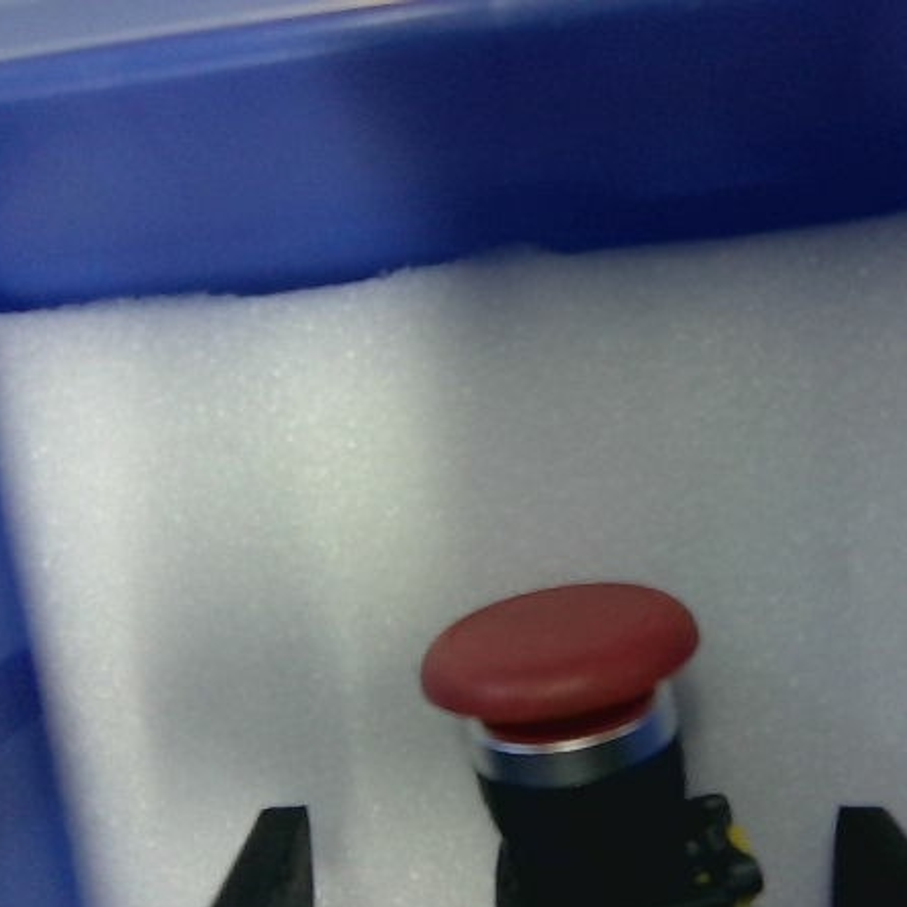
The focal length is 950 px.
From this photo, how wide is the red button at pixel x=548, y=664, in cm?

3.7 centimeters

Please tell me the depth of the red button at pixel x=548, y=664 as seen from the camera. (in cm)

11.9 centimeters

